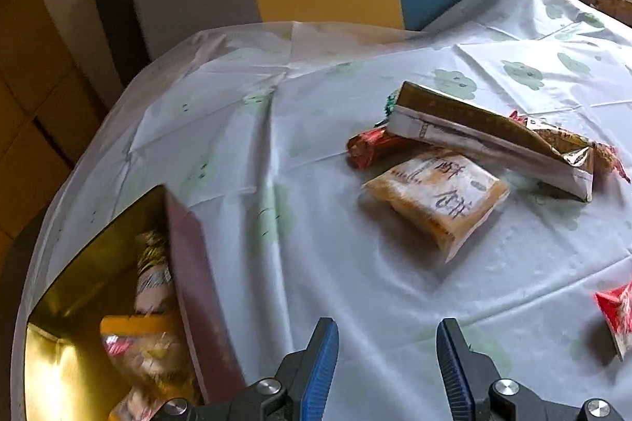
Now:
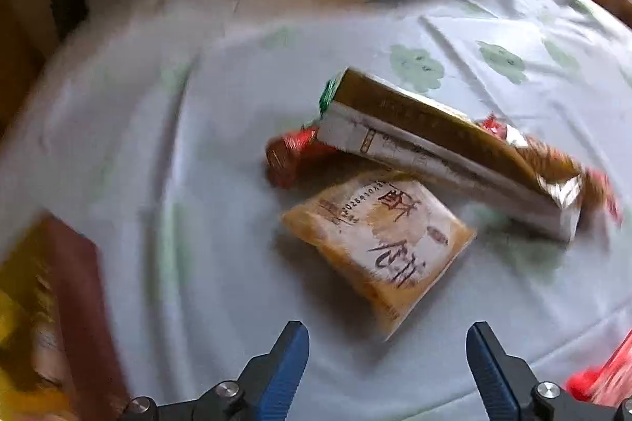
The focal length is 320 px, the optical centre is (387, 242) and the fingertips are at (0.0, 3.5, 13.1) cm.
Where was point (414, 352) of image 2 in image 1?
[469, 274]
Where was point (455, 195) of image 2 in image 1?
[491, 165]
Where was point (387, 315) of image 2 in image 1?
[447, 238]
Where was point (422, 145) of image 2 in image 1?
[462, 130]
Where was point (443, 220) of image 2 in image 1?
[482, 177]
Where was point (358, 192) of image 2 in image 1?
[420, 165]
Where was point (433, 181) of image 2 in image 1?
[473, 155]
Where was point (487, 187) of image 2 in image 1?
[512, 156]
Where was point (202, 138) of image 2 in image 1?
[293, 141]
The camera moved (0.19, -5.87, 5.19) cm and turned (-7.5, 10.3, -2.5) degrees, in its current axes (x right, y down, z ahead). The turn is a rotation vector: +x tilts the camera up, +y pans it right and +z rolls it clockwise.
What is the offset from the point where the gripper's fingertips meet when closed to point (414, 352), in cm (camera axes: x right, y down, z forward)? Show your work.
Match in image 1: (469, 274)
Lens distortion: small
Corrected for the turn = (469, 274) rotated by (7.5, -10.3, 2.5) degrees = (409, 234)
Disparity in y = 234 − 352 = -118 px
Pixels from centre = 234 − 242 = -8 px
Depth = (focal length × move down − pixels from centre × move ahead) ÷ disparity = (320 × (-5.87) − (-8) × 5.19) ÷ (-118) = (-1878.4 − (-41.52)) ÷ (-118) = -1836.88 ÷ (-118) = 15.6 cm
Right of the camera ≈ 1.4 cm
Down from the camera ≈ 5.6 cm
From the fingertips = (right, down, depth) − fingertips = (1.4, 5.6, 15.6) − (0.0, 3.5, 13.1) = (1.4, 2.1, 2.5) cm
Is that point where the fingertips would close? no
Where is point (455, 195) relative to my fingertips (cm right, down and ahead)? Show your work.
Match in image 1: (491, 165)
Lens distortion: small
Corrected for the turn = (491, 165) rotated by (7.5, -10.3, 2.5) degrees = (437, 127)
Disparity in y = 127 − 195 = -68 px
Pixels from centre = 127 − 242 = -115 px
Depth = (focal length × move down − pixels from centre × move ahead) ÷ disparity = (320 × (-5.87) − (-115) × 5.19) ÷ (-68) = (-1878.4 − (-596.85)) ÷ (-68) = -1281.55 ÷ (-68) = 18.8 cm
Right of the camera = (x − centre x) × depth ÷ focal length = (455 − 387) × 18.8 ÷ 320 = 4.0 cm
Down from the camera = (y − centre y) × depth ÷ focal length = (195 − 242) × 18.8 ÷ 320 = -2.8 cm
From the fingertips = (right, down, depth) − fingertips = (4.0, -2.8, 18.8) − (0.0, 3.5, 13.1) = (4.0, -6.3, 5.7) cm
Is that point where the fingertips would close? no
